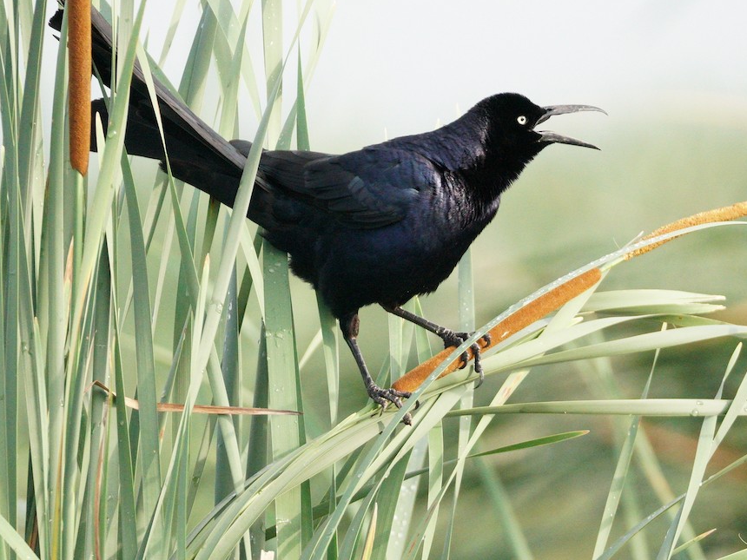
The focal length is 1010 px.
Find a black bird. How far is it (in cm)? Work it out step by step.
Location: (353, 196)
Opposite edges: (95, 147), (487, 221)
Apparent span = √((487 - 95)² + (221 - 147)²) = 399 px
Real span ≈ 27.0 cm
Depth = focal length · real span / apparent span = 1010 · 27.0 / 399 = 68.3 cm
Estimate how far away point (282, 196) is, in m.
0.679
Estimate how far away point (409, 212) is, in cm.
68.1
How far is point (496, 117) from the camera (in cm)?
73.5
